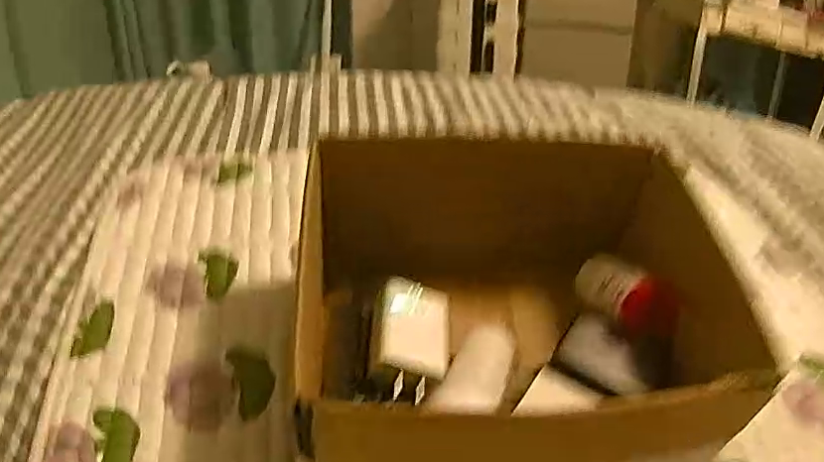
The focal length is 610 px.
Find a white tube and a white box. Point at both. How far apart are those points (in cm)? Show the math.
White tube: pixel (475, 364), depth ~ 32.5 cm
White box: pixel (416, 322), depth ~ 33.4 cm
Offset across the image ~ 3.8 cm
Depth offset = 33.4 - 32.5 = 0.9 cm
Straight-line distance = sqrt(offset across the image**2 + depth offset**2) = sqrt(3.8**2 + 0.9**2) = 3.9 cm
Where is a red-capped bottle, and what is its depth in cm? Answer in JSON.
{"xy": [627, 292], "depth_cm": 33.1}
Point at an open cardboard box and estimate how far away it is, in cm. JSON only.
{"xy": [538, 440], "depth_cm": 22.9}
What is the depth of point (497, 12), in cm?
169.3
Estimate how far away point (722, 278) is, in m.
0.283
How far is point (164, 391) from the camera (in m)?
0.326
